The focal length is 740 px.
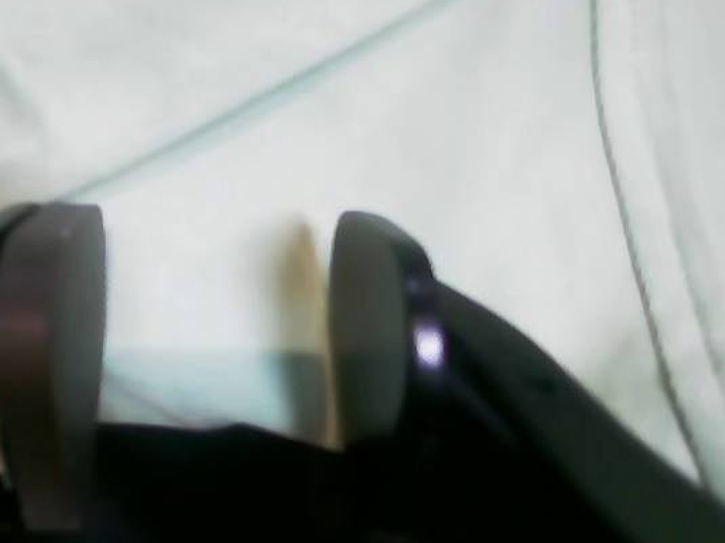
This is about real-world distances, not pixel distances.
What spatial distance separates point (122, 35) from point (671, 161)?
0.291ft

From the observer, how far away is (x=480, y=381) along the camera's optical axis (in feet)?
0.27

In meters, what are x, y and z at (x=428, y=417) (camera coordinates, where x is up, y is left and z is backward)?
(-0.016, -0.007, -0.084)

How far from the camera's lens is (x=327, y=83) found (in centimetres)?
12.2

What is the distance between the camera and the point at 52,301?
7.6 cm

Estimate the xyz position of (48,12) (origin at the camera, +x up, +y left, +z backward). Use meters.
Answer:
(0.038, 0.046, -0.105)

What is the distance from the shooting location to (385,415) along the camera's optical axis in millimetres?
87

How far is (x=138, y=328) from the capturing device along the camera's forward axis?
0.12 metres

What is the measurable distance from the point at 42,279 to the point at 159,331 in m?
0.05

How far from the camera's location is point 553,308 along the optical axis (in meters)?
0.13

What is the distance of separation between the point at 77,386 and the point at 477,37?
0.270ft

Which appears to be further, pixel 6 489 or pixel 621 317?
pixel 621 317

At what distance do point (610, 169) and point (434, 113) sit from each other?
0.098 ft

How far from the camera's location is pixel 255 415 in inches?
5.01

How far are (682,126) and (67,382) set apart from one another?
104 mm

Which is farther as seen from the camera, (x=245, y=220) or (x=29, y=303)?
(x=245, y=220)

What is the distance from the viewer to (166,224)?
4.72 inches

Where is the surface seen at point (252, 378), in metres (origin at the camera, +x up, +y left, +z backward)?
(-0.018, 0.019, -0.126)

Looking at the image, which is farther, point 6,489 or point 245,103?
point 245,103

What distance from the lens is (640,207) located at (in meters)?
0.13
